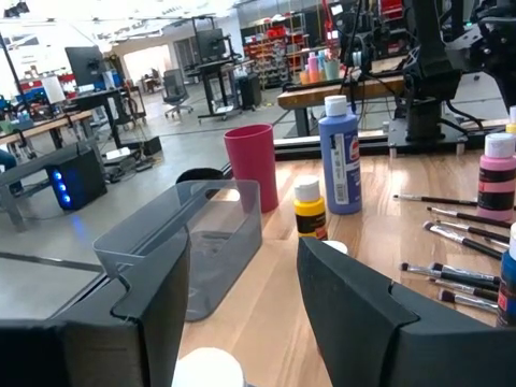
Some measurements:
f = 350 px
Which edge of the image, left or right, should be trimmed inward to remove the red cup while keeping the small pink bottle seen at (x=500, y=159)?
Left.
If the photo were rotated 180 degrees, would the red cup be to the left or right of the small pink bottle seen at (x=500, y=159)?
Right.
